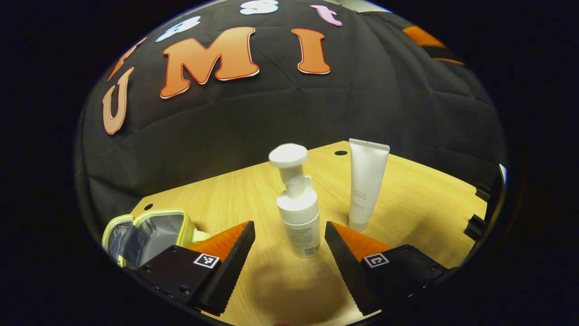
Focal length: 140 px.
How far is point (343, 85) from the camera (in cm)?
57.8
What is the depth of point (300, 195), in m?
0.131
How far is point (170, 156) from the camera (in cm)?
44.5
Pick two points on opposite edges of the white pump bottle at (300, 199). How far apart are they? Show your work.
True size: about 3.9 cm
Edge pixels: (277, 204), (316, 197)
Apparent size = sqrt((316 - 277)^2 + (204 - 197)^2) = 40 px
